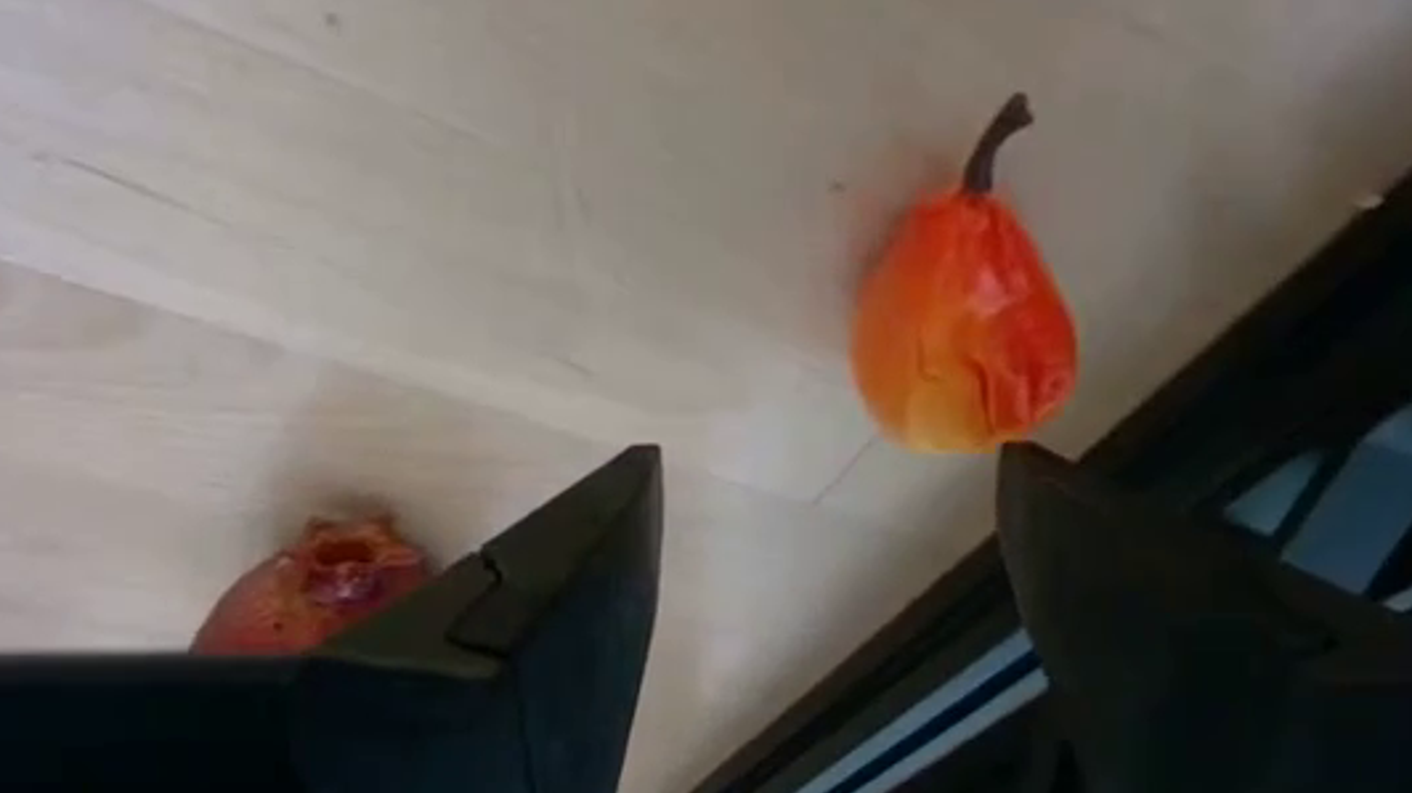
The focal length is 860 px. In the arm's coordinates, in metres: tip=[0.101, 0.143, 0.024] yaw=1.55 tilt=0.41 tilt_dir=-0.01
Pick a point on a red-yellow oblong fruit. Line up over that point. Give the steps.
Red-yellow oblong fruit: at (962, 324)
Going straight down, the gripper lands at: (816, 332)
Offset right in the picture ~ 0.016 m
Offset up in the picture ~ 0.017 m
Picture right, in the arm's axes = (cos(yaw), sin(yaw)) = (cos(1.55), sin(1.55)) = (0.021, 1.000)
Picture up, in the arm's axes = (-sin(yaw), cos(yaw)) = (-1.000, 0.021)
Move = offset right * picture right + offset up * picture up = 0.016 * (0.021, 1.000) + 0.017 * (-1.000, 0.021) = (-0.017, 0.016) m
New position = tip + move = (0.101, 0.143) + (-0.017, 0.016) = (0.084, 0.159) m
Length of the move = sqrt((-0.017)**2 + 0.016**2) = 0.023 m
Lined up before the move (within 0.02 m)? 0.023 >= 0.02, so no
